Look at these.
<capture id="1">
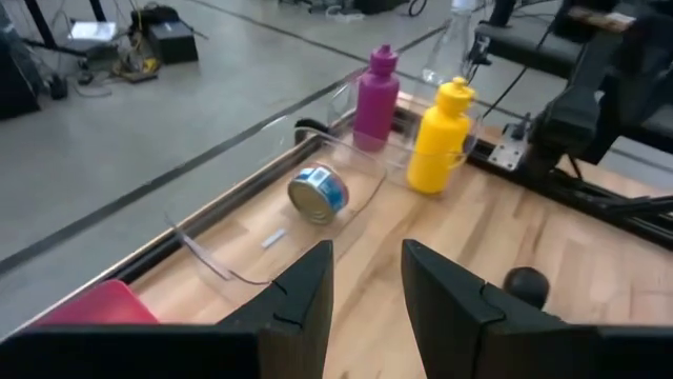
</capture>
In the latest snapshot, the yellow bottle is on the right.
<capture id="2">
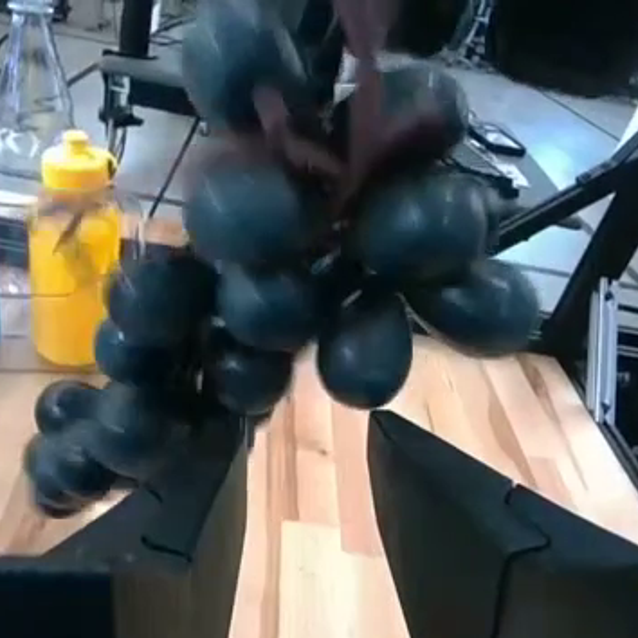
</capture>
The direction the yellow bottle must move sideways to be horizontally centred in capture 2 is right.
